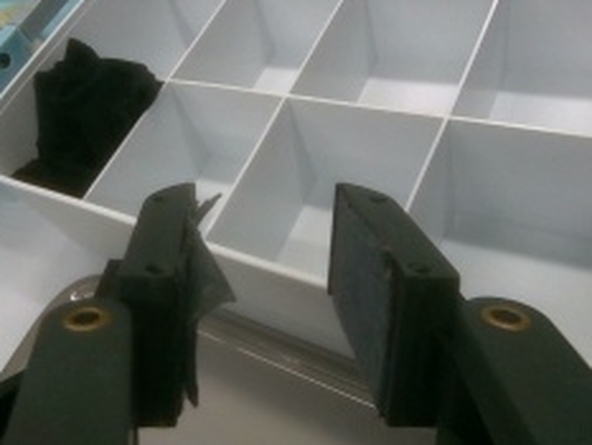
**Question:** For this image, determine the depth of the black sock at (85, 115). Tell me briefly.
**Answer:** Roughly 21.8 cm.

**Question:** I want to know how far the point at (463, 3) is from the camera. Tell me briefly.
**Answer:** 24.1 cm.

**Question:** Pick the farther one: the point at (1, 225) or the point at (19, 148). Tell me briefly.
**Answer:** The point at (1, 225), I'd say.

**Question:** In this picture, how far from the camera is the point at (461, 54)? Tell me briefly.
**Answer:** The camera is 26.5 cm from the point at (461, 54).

**Question:** From where this photo was taken, how far away is the point at (578, 36)? Tell me briefly.
**Answer:** It's about 23.5 cm away.

